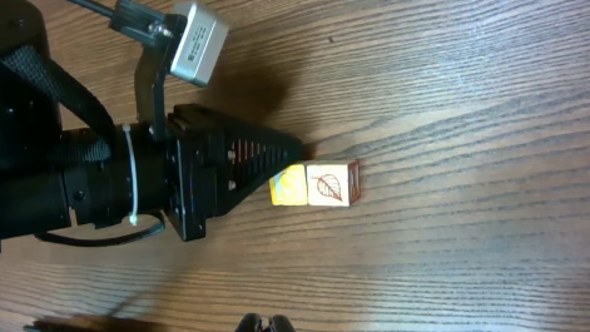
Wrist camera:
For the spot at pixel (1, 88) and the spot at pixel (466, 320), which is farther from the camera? spot at pixel (466, 320)
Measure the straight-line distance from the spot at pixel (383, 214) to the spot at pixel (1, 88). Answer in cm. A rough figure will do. 25
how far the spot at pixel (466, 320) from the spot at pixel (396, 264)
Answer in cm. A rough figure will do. 6
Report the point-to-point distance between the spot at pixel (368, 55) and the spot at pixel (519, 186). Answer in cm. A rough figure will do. 13
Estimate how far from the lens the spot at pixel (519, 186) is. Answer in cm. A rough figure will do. 27
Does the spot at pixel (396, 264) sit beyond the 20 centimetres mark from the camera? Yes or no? Yes.
